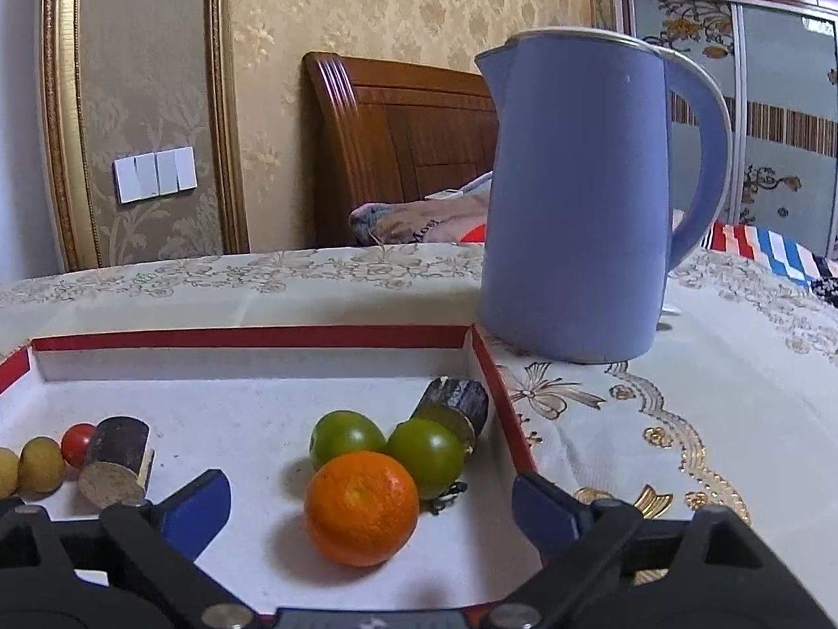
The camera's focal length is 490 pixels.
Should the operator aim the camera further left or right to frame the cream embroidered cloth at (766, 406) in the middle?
right
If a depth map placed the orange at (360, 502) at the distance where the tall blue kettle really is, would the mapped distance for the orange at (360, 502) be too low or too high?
too high
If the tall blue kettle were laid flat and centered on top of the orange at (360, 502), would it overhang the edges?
yes
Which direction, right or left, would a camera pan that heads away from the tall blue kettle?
left
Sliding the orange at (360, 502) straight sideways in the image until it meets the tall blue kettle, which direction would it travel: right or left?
right
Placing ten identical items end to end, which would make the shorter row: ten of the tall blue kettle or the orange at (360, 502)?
the orange
